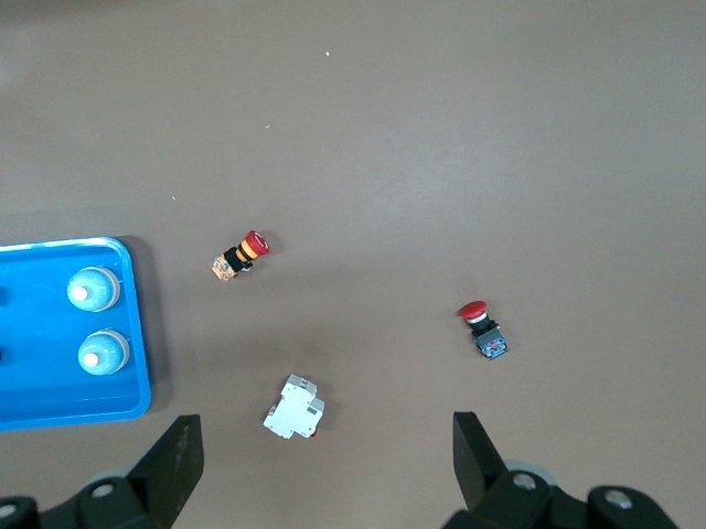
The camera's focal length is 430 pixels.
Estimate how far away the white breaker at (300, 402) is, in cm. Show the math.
Actual size ≈ 8.6 cm
Edges: (283, 438), (311, 383)
Apparent size = √((311 − 283)² + (438 − 383)²) = 62 px
Depth = focal length × actual size / apparent size = 430 × 8.6 / 62 = 59.6 cm
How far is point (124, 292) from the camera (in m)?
0.62
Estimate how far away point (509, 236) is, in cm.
60.4
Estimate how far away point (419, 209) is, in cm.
60.2
